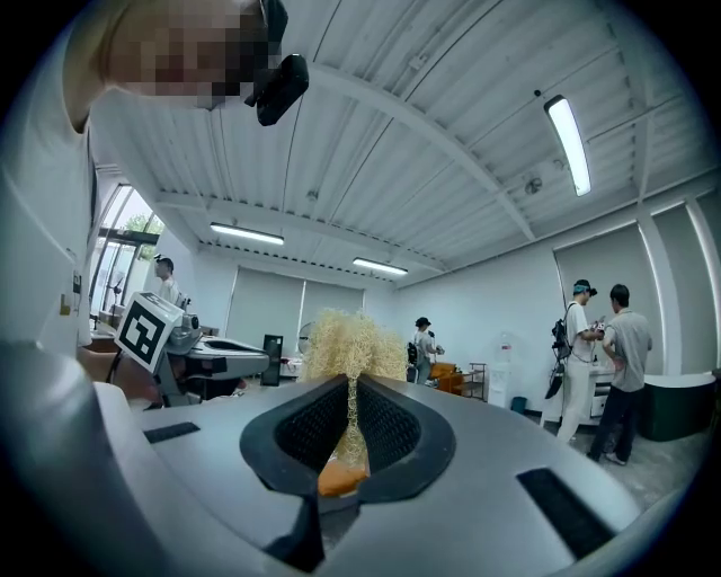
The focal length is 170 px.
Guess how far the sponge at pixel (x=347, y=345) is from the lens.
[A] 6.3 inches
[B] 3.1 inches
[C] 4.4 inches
C

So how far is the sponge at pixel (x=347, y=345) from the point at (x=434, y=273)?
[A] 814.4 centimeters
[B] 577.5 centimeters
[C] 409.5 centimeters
C

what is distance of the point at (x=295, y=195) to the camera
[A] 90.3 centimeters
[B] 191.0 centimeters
B

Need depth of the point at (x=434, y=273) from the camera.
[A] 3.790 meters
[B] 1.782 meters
A

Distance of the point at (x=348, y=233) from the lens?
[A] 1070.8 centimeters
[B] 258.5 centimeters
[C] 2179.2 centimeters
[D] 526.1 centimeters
B

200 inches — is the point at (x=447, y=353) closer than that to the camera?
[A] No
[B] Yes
B

